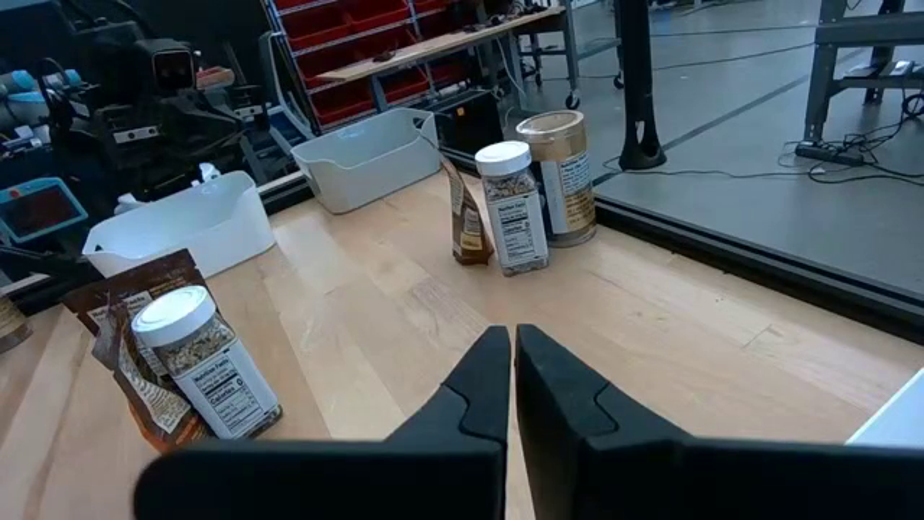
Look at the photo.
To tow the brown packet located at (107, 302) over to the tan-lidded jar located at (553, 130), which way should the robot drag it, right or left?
Right.
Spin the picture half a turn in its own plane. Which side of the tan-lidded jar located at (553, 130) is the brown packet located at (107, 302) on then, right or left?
Right.
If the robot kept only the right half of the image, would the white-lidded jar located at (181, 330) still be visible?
No.
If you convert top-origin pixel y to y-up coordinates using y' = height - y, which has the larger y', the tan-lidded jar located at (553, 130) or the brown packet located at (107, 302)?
The tan-lidded jar.
